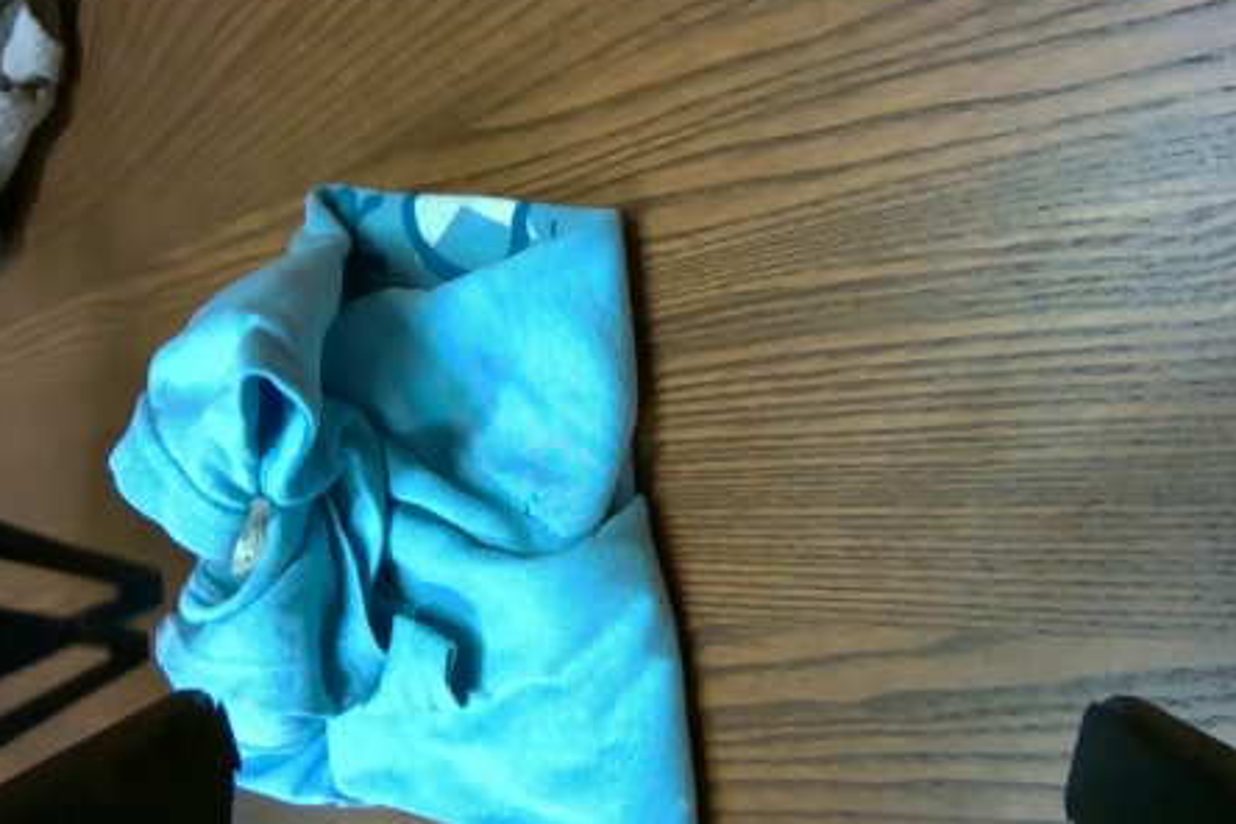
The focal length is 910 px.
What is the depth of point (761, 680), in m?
0.257
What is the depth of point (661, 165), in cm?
25.2
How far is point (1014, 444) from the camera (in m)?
0.208
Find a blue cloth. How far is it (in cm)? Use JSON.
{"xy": [371, 446], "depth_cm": 28.0}
